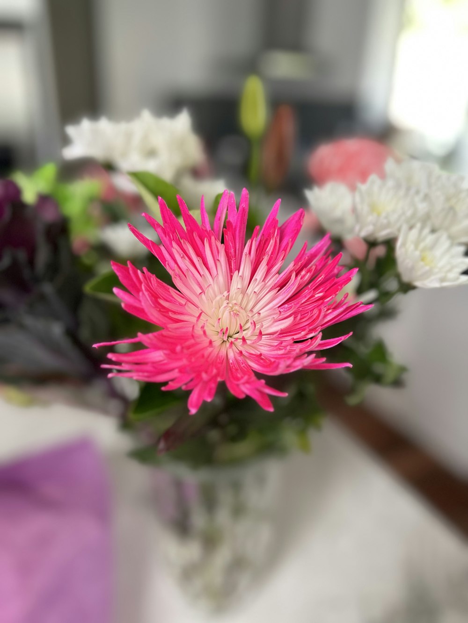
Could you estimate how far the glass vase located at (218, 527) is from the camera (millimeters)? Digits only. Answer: 504
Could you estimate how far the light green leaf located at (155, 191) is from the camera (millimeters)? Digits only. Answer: 349
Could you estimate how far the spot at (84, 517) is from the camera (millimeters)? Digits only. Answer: 527
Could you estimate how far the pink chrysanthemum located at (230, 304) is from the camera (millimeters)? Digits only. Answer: 287
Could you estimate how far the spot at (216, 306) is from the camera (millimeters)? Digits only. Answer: 287
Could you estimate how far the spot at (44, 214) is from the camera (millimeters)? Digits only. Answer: 390
